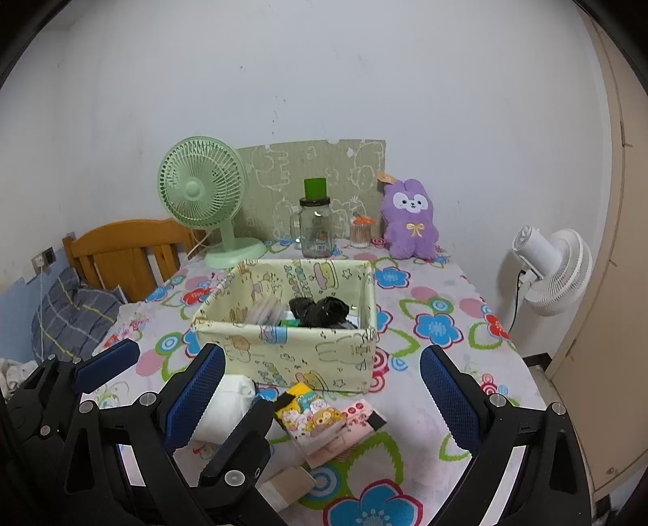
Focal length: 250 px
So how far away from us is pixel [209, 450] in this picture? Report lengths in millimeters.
197mm
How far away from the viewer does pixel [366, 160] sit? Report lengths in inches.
24.0in
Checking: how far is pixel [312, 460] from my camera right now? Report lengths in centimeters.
18.9cm
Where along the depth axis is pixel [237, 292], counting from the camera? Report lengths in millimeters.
339mm
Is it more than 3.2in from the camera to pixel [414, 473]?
yes
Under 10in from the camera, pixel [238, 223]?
no
